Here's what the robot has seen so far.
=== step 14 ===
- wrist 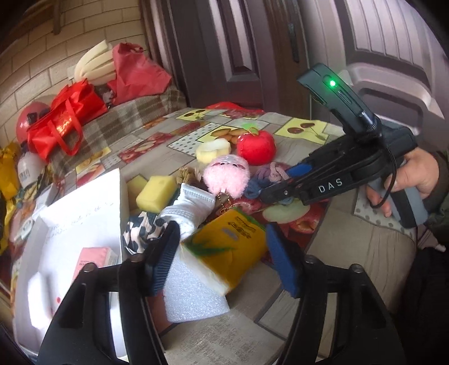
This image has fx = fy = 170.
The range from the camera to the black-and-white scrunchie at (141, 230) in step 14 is 13.7 centimetres.
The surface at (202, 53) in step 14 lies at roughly 74.5 centimetres from the camera.
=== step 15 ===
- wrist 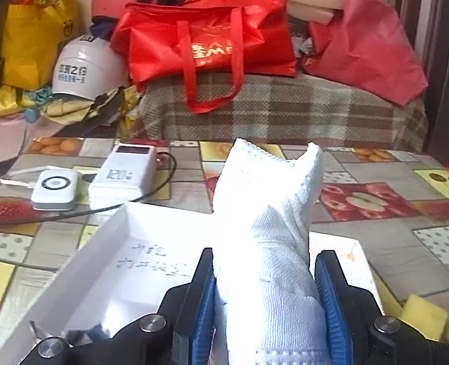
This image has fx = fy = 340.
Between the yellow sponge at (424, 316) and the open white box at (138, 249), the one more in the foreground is the yellow sponge.
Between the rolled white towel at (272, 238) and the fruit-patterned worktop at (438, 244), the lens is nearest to the rolled white towel.
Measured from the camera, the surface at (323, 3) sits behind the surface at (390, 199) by 25.9 centimetres.
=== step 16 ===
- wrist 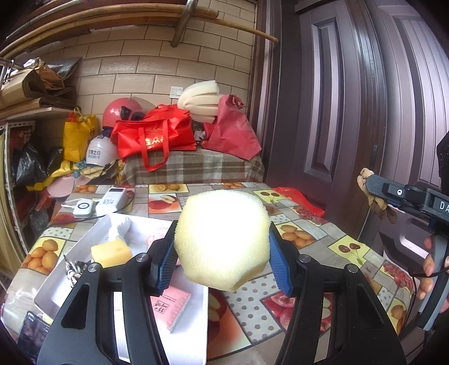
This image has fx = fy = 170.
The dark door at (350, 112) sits 59.4 centimetres from the camera.
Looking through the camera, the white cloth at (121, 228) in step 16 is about 31.0 centimetres away.
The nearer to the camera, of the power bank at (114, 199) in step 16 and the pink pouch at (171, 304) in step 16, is the pink pouch.
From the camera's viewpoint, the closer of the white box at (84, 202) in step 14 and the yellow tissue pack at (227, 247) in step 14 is the yellow tissue pack.
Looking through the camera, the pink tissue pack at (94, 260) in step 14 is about 13.4 centimetres away.
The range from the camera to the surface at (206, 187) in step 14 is 22.6 centimetres.
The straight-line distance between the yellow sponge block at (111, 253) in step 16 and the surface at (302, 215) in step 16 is 56.1 centimetres.
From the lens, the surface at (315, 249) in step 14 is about 14.8 centimetres away.
